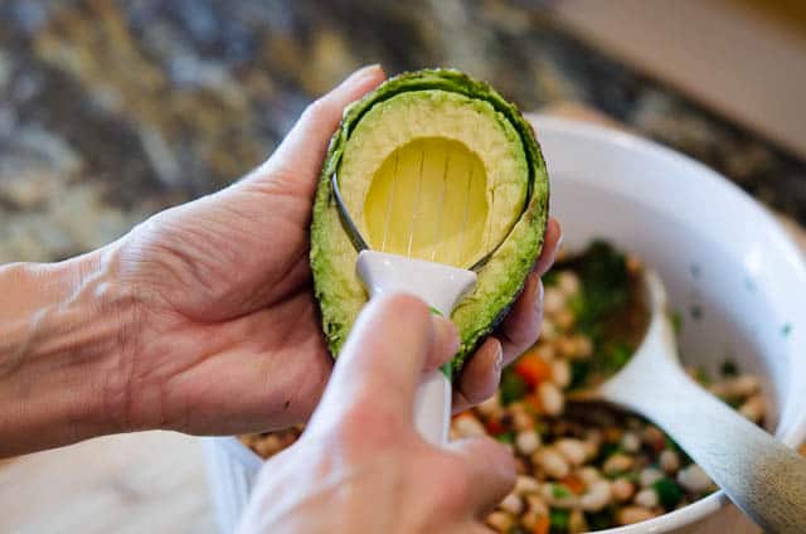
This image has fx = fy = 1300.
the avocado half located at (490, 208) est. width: 3 inches
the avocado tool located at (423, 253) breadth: 2 inches
